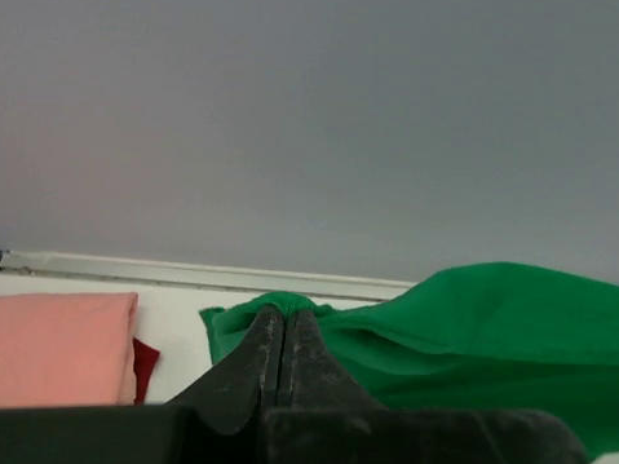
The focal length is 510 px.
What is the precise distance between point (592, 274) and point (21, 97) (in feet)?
2.490

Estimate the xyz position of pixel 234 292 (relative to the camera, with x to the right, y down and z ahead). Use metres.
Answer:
(-0.105, 0.085, 0.703)

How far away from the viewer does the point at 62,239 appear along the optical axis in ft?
2.224

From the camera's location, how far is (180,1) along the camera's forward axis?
0.411 m

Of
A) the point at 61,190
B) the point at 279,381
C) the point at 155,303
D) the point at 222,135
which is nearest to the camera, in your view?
the point at 279,381

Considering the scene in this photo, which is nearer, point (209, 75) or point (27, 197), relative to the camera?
point (209, 75)

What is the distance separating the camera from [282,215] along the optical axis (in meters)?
0.630

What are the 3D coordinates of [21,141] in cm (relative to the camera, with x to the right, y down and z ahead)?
(-30.4, -9.5, 53.4)

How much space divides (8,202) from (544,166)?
0.629 m

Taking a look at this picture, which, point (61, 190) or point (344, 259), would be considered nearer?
point (61, 190)

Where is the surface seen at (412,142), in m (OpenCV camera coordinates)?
(0.107, -0.092, 0.530)

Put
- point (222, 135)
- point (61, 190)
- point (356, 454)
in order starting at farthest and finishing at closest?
point (61, 190), point (222, 135), point (356, 454)

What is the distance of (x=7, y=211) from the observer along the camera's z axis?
2.066ft

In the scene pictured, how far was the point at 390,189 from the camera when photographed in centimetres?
58.9

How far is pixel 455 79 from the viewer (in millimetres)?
466

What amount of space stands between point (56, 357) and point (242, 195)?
10.82 inches

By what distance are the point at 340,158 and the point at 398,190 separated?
8.7cm

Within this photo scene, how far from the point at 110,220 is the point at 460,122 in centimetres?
43.5

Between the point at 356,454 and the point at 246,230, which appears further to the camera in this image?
the point at 246,230

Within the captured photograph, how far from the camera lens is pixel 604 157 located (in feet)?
1.774

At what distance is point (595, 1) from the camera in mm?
405

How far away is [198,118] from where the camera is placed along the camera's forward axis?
0.507m

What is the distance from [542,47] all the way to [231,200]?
360 millimetres
